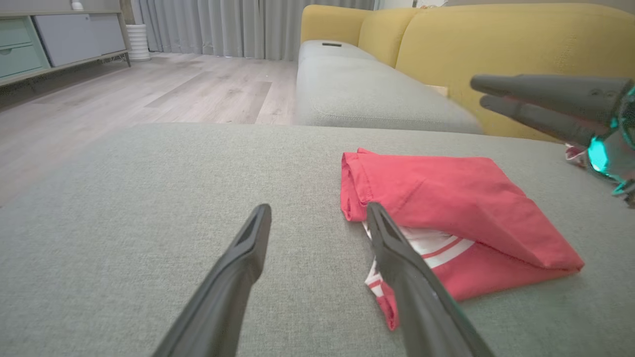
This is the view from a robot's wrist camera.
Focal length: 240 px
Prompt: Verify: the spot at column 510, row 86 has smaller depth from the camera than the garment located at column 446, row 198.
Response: Yes

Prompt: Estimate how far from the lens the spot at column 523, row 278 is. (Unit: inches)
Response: Around 8.1 in

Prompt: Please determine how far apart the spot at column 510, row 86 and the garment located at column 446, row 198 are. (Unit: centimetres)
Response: Around 9.8 cm

